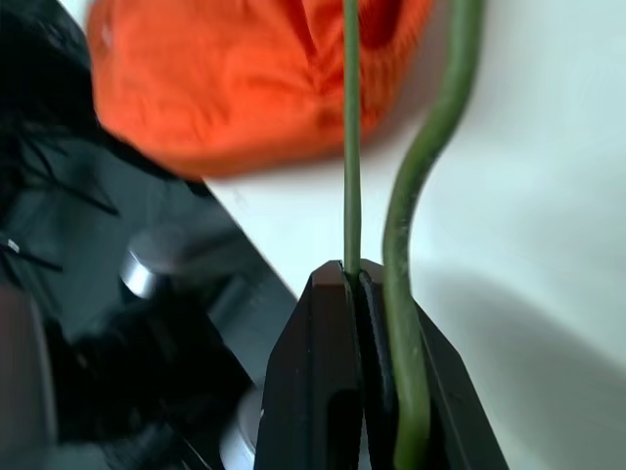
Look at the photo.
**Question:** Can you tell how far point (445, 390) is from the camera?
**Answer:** The camera depth at point (445, 390) is 6.0 centimetres.

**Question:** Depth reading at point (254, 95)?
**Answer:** Looking through the camera, point (254, 95) is about 17.9 centimetres away.

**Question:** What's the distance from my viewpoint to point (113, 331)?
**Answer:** Along the camera's viewing axis, point (113, 331) is 31.7 centimetres out.

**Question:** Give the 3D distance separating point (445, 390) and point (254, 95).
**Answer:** As the crow flies, point (445, 390) to point (254, 95) is 15.6 centimetres.

